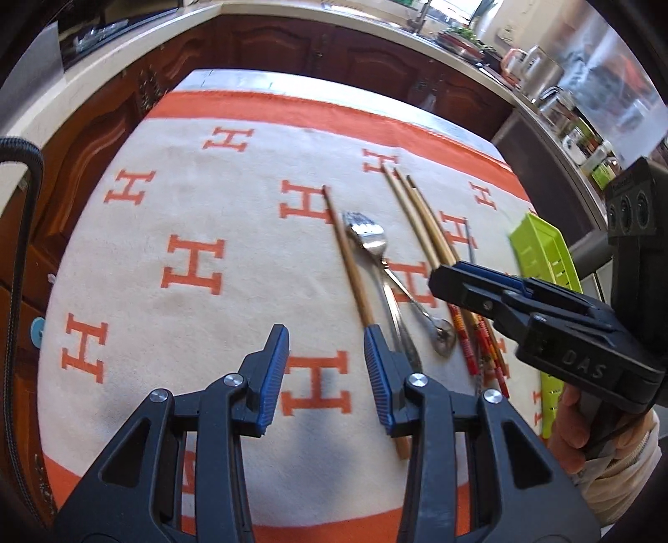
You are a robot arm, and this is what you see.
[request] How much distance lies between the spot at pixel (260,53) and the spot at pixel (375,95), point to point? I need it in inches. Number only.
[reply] 18.2
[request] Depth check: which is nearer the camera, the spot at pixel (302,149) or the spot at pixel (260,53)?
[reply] spot at pixel (302,149)
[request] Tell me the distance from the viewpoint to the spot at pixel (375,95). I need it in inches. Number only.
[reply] 14.8
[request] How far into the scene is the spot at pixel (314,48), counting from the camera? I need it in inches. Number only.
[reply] 21.8
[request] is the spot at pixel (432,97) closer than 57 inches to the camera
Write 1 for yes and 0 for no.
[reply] 1
